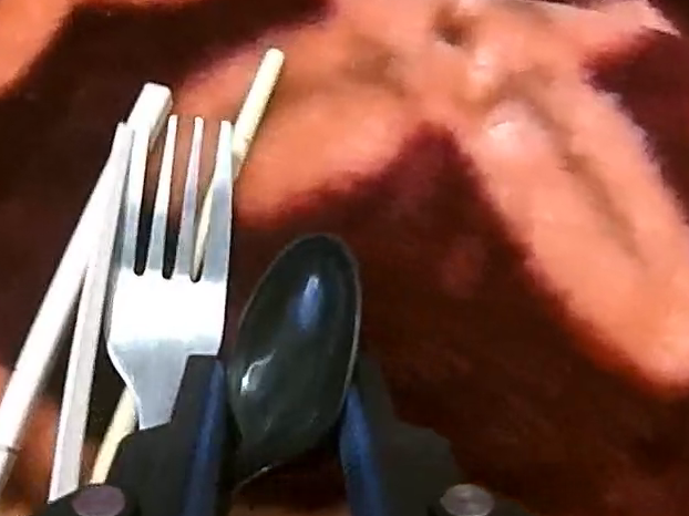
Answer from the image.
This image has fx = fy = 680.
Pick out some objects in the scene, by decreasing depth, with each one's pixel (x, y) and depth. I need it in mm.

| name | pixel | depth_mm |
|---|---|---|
| chopstick | [258, 96] | 158 |
| silver fork | [157, 320] | 133 |

